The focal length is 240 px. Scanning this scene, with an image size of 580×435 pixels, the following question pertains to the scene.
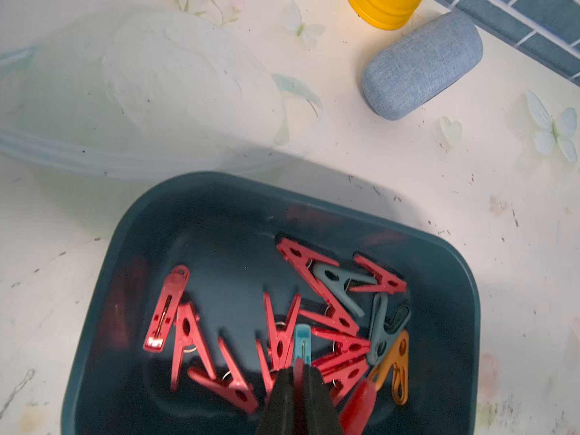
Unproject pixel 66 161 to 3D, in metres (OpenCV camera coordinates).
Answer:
(-0.161, -0.038, 0.184)

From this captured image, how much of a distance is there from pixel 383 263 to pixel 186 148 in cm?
19.8

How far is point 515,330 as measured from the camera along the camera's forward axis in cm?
26.8

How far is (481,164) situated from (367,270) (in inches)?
7.95

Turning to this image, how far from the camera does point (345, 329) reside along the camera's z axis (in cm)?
20.2

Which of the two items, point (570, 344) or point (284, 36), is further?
point (570, 344)

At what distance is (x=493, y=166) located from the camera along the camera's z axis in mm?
295

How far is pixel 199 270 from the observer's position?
0.623 ft

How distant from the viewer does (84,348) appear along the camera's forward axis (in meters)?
0.115

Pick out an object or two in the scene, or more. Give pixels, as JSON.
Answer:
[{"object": "red clothespin", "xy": [298, 376]}]

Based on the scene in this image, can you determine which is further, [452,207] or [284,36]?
[452,207]

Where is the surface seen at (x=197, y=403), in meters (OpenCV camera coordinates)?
(-0.068, 0.128, 0.174)

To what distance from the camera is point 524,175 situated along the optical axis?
0.308 meters

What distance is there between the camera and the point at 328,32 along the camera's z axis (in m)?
0.258

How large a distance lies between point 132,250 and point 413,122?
28.4 centimetres

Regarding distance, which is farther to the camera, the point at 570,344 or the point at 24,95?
the point at 570,344

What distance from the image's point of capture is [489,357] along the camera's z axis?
0.253 metres

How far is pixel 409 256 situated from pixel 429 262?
1.6cm
